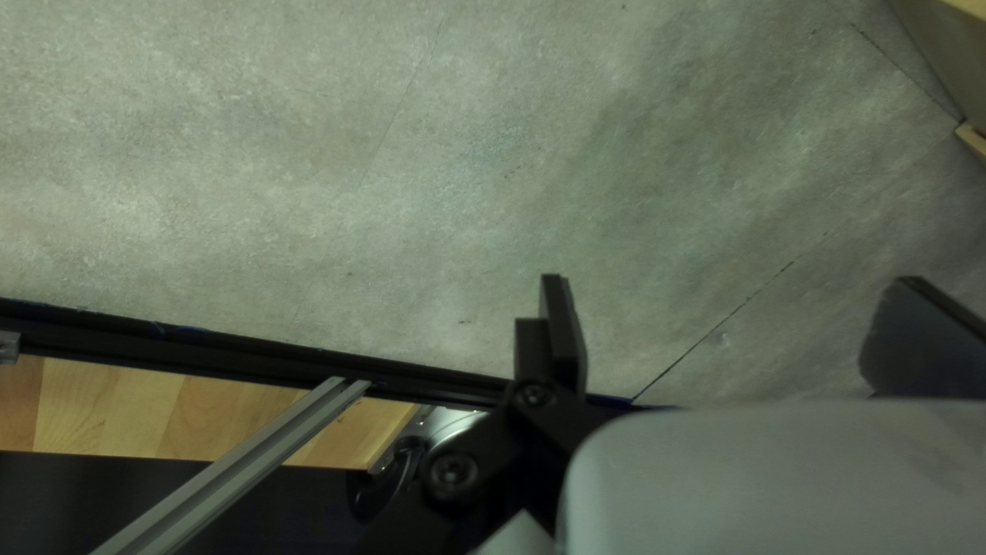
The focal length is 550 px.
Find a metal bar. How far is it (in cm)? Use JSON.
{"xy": [166, 526], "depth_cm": 25.0}
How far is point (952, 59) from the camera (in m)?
0.256
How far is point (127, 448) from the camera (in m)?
0.392
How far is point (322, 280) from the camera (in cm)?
31.2
